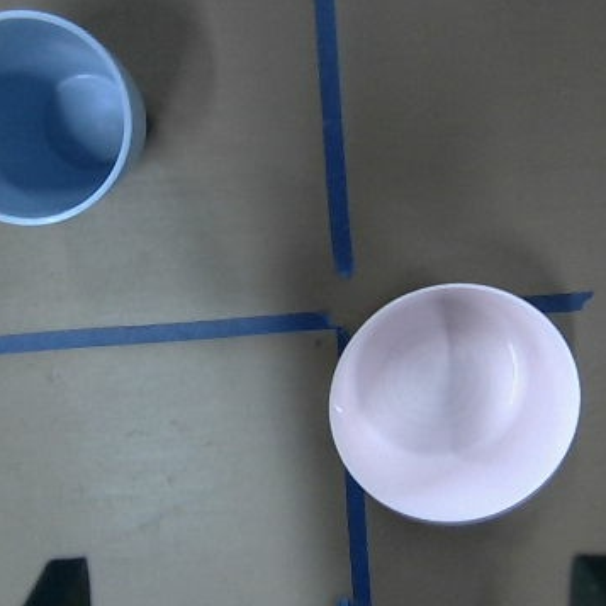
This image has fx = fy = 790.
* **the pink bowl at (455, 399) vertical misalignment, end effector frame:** 1.2 inches down
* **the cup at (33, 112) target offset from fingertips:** 5.1 inches left, then 4.6 inches up, then 9.3 inches forward
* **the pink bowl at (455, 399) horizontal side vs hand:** Right
